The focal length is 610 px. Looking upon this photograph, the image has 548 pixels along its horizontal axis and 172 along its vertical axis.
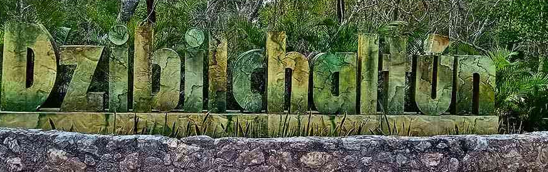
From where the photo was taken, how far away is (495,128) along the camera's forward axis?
560 centimetres

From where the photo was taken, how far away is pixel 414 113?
5.63 metres

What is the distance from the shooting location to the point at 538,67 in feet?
29.3

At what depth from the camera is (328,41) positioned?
6.20 m

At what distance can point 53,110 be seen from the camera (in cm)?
523

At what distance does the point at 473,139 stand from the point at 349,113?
44.9 inches

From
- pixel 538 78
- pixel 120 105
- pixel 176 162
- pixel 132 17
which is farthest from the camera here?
pixel 132 17

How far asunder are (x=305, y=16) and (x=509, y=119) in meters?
2.52

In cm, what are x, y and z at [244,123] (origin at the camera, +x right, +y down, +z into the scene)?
(-26, 33, 531)

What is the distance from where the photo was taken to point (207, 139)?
4507 millimetres

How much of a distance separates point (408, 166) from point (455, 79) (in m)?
1.36

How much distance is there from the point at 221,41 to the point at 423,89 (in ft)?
6.14

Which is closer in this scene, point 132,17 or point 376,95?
point 376,95

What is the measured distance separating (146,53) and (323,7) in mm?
5826

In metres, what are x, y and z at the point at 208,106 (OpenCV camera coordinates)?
(-0.59, 0.18, 5.44)

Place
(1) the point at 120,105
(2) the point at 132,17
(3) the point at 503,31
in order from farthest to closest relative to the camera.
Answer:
1. (3) the point at 503,31
2. (2) the point at 132,17
3. (1) the point at 120,105

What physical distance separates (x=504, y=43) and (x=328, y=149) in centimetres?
729

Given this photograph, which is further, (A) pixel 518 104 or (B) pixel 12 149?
(A) pixel 518 104

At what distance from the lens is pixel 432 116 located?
18.1 ft

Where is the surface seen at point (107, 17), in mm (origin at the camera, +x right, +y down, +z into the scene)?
(-1765, -728, 6410)

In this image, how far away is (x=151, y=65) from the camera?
5.34m

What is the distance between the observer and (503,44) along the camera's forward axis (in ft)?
35.6

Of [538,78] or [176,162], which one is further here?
[538,78]
